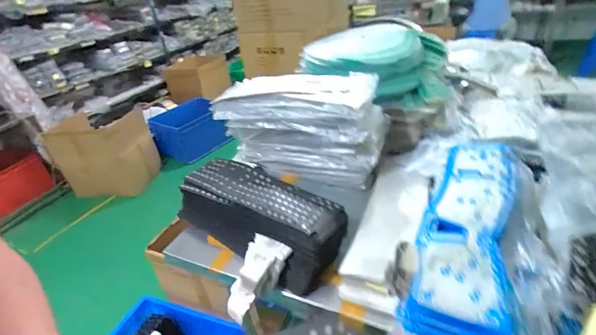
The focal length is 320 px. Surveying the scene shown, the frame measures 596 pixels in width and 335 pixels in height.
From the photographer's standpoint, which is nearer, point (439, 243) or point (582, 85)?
point (439, 243)

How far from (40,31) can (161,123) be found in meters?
0.931

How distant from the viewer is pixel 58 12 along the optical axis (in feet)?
6.522

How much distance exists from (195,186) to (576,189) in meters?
0.759

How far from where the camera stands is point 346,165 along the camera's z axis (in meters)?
0.936

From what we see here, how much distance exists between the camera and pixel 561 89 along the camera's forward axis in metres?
1.278

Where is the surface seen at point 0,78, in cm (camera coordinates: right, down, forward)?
(-192.0, -57.7, 209.0)

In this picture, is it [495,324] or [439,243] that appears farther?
[439,243]

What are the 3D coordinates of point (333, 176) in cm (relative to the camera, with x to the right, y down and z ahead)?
(10.8, 2.6, 97.2)

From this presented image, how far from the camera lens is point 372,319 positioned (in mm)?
590

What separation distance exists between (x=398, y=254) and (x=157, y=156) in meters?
2.457

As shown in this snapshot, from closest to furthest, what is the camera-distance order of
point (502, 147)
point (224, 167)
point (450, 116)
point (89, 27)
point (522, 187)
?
1. point (522, 187)
2. point (502, 147)
3. point (224, 167)
4. point (450, 116)
5. point (89, 27)

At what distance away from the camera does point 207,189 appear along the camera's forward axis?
32.17 inches

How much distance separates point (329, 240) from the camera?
662mm

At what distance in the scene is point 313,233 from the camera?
0.659 meters

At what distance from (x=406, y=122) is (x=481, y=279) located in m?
0.613

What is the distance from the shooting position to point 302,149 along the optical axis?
0.961 metres

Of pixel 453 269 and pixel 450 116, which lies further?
pixel 450 116

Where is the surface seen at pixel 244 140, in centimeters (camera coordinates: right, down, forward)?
(-16.7, -8.5, 100.6)

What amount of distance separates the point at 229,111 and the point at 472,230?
68.5 centimetres

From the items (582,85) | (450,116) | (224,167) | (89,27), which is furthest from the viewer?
(89,27)

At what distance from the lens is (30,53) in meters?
2.081

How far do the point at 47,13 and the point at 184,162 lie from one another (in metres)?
1.254
